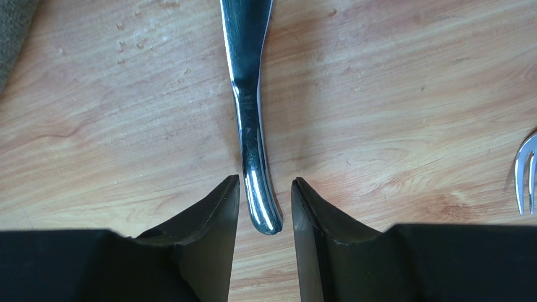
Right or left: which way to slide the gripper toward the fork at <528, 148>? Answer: right
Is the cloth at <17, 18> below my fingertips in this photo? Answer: No
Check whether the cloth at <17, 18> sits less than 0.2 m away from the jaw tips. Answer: Yes
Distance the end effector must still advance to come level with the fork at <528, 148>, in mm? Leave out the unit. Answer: 10
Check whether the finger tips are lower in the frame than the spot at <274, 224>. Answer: No
